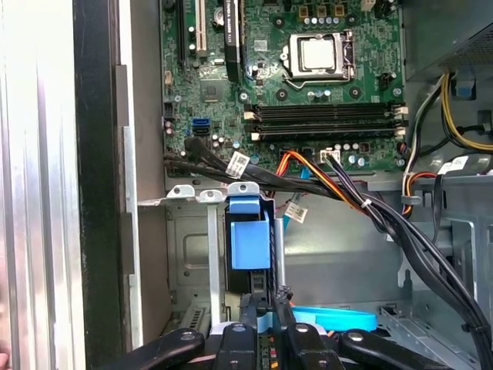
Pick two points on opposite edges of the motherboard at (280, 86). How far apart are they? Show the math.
Actual span ≈ 24.5 cm
Opposite edges: (162, 86), (402, 86)
Apparent span = 402 - 162 = 240 px
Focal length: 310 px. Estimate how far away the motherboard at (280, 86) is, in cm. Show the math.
Distance from the camera = focal length × actual span / apparent span = 310 × 24.5 / 240 = 31.6 cm
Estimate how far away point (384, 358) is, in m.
0.096
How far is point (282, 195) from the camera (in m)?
0.274
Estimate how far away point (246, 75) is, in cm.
30.6
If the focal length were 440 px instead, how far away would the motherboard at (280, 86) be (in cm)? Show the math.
Distance from the camera = focal length × actual span / apparent span = 440 × 24.5 / 240 = 44.9 cm
